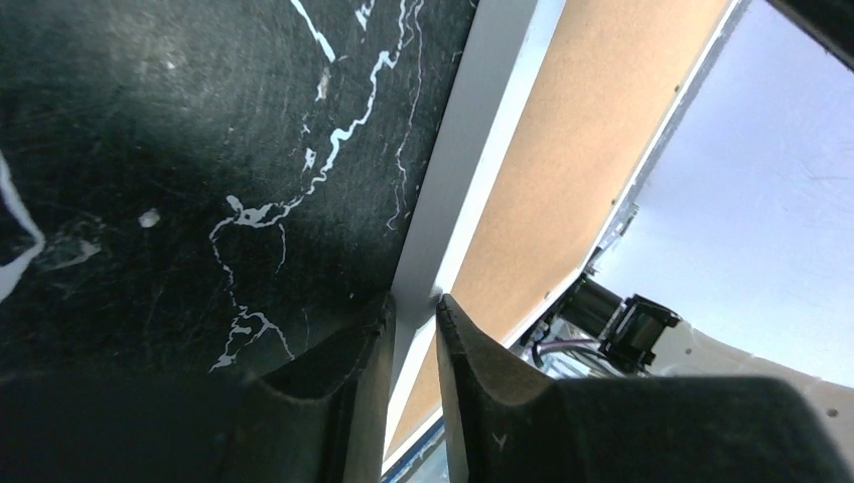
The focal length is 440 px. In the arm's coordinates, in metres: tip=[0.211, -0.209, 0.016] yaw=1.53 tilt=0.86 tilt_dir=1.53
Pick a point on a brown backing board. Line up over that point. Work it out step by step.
Brown backing board: pixel (626, 44)
Going straight down, the gripper lands at: (412, 297)
Offset right in the picture ≈ 0.148 m
Offset up in the picture ≈ 0.036 m
Picture right, in the arm's axes = (cos(yaw), sin(yaw)) = (cos(1.53), sin(1.53)) = (0.041, 0.999)
Picture up, in the arm's axes = (-sin(yaw), cos(yaw)) = (-0.999, 0.041)
Move = offset right · picture right + offset up · picture up = 0.148 · (0.041, 0.999) + 0.036 · (-0.999, 0.041) = (-0.030, 0.149) m
Target = tip + move = (0.211, -0.209) + (-0.030, 0.149) = (0.181, -0.060) m
Distance to move = √((-0.030)² + 0.149²) = 0.152 m
Lined up to begin with (within 0.02 m)? 0.152 ≥ 0.02, so no
